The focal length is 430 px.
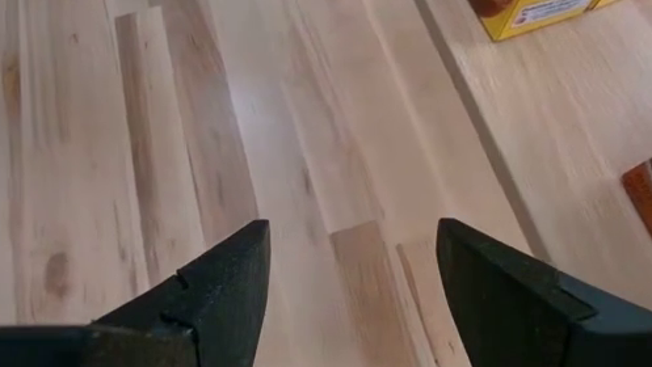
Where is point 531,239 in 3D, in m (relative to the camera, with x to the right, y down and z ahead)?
(0.080, 0.022, 0.167)

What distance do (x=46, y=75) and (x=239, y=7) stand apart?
0.18 m

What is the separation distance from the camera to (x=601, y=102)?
0.580 ft

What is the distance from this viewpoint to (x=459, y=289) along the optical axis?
94 mm

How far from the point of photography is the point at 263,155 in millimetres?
334

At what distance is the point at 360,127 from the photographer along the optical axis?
33.9cm

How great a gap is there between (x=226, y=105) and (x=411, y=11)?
0.18 metres

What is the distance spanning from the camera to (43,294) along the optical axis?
0.996 feet

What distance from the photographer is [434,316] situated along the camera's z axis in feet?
0.96

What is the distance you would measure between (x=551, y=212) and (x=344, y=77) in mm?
226

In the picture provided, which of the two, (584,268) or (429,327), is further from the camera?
(429,327)

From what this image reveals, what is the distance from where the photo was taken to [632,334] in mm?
49

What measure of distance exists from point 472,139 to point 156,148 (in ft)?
0.82

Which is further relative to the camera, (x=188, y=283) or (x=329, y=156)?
(x=329, y=156)

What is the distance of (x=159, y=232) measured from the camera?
31.6 centimetres

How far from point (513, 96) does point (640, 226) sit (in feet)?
0.22

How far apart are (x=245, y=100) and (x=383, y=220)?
0.15 meters

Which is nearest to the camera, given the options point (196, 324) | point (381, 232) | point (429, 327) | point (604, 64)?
point (196, 324)

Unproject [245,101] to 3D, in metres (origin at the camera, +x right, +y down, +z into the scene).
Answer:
(-0.067, -0.068, 0.349)

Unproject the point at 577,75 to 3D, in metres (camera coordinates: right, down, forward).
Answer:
(0.108, -0.047, 0.181)

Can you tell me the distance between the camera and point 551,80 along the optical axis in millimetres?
181

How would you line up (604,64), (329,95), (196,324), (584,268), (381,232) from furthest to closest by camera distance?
(329,95), (381,232), (604,64), (584,268), (196,324)

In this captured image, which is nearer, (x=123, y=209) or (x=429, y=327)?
(x=429, y=327)
